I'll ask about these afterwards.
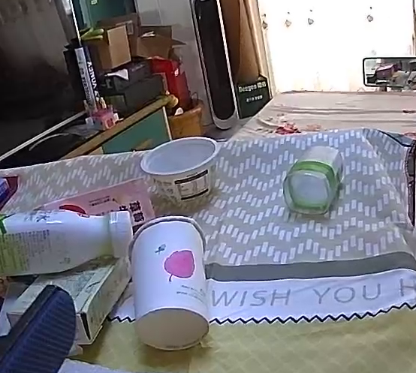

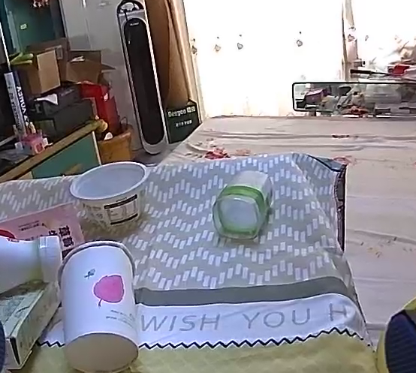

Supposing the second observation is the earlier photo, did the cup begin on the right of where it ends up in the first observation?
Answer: no
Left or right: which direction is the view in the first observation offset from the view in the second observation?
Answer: left
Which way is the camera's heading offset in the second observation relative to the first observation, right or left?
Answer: right
